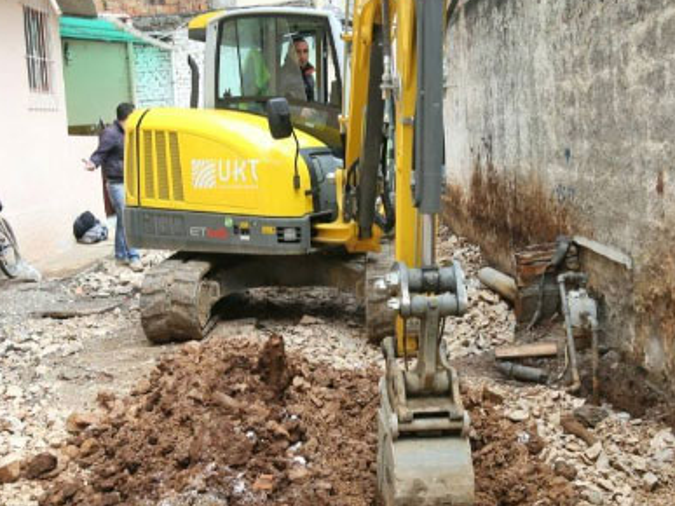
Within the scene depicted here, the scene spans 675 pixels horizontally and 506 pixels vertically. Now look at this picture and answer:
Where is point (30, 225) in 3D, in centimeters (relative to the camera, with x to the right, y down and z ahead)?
(-401, -36, 1107)

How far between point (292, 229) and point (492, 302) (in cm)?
182

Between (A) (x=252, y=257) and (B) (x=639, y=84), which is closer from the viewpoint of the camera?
(B) (x=639, y=84)

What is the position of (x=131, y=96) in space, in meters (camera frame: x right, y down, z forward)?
(-4.55, -3.46, 18.68)

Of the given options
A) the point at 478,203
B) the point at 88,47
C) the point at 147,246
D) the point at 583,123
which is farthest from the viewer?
the point at 88,47

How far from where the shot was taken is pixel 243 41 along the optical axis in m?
6.64

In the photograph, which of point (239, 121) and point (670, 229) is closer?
point (670, 229)

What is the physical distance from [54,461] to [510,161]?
483 centimetres

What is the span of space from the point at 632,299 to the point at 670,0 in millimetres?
1615

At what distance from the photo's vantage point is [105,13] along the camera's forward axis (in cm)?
1901

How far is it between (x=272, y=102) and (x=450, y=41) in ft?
16.6

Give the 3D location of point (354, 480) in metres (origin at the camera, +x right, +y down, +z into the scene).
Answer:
(0.07, 0.98, 3.69)

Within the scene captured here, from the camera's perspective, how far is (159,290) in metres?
6.22

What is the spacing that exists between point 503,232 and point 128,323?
11.2 feet

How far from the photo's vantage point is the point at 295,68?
6.62 metres

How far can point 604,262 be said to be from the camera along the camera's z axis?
5.13 metres

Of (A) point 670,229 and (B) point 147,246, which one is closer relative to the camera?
(A) point 670,229

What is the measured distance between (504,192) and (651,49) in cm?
331

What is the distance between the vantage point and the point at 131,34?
1765 cm

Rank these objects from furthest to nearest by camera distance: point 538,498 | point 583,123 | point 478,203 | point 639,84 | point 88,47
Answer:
point 88,47 → point 478,203 → point 583,123 → point 639,84 → point 538,498

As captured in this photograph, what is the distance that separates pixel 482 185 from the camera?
28.4 feet

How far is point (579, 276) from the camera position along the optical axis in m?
5.34

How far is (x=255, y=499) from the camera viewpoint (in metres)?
3.48
